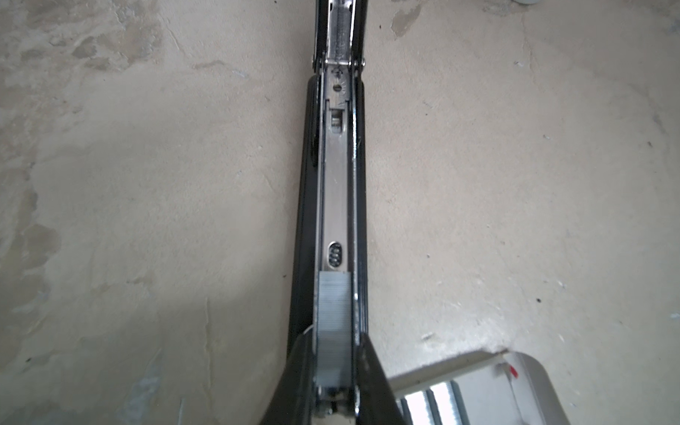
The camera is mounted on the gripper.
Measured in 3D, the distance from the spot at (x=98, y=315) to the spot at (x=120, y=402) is 0.037m.
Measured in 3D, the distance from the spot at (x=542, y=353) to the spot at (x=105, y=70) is 0.280m.
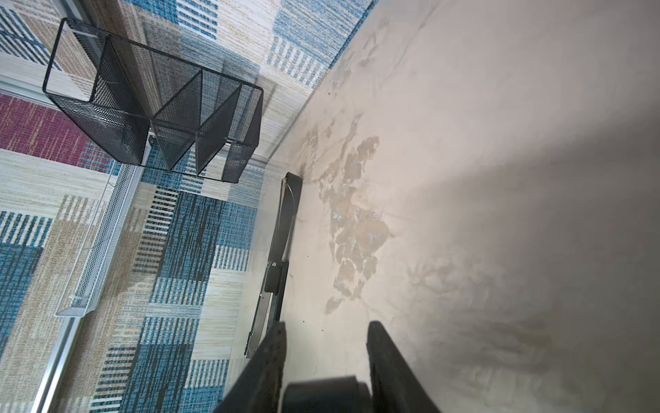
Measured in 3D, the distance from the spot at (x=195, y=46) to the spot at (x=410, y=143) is 0.473m.
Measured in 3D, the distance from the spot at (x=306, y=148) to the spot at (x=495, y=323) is 0.364m.
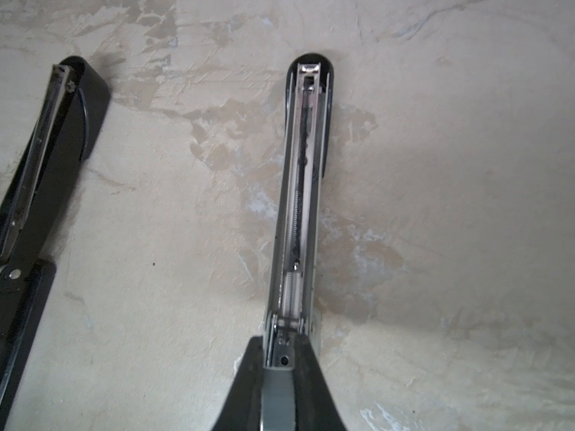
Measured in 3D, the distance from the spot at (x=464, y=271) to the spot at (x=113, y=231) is 0.225m.
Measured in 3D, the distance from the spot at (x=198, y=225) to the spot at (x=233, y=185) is 0.034m.
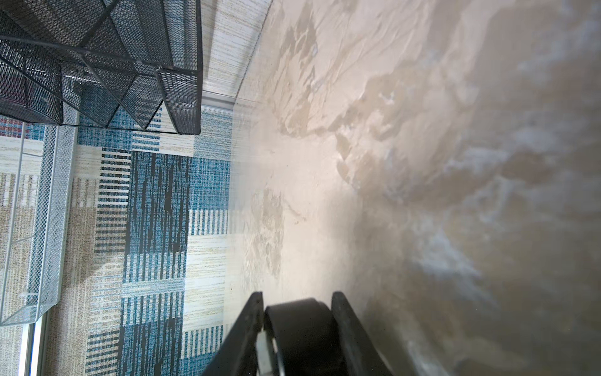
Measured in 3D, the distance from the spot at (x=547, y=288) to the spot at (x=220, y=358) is 0.082m.
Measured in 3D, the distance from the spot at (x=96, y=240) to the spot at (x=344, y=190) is 0.673m.
